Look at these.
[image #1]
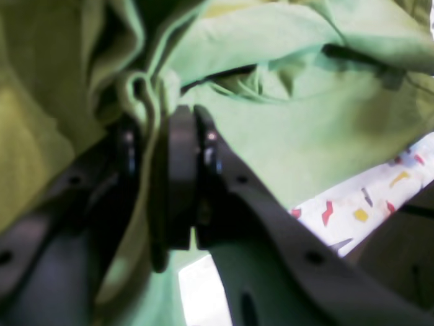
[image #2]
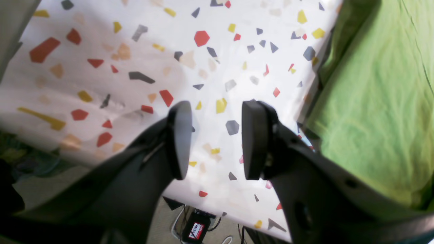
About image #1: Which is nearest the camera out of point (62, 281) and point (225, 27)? Going with point (62, 281).
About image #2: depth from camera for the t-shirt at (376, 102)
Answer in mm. Around 216 mm.
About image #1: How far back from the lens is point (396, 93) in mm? About 291 mm.
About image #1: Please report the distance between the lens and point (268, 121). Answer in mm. The depth is 218 mm.
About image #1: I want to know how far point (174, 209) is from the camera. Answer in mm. 96 mm, roughly.
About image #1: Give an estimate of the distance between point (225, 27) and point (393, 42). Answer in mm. 137 mm or so.
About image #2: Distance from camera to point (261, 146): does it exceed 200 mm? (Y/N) N
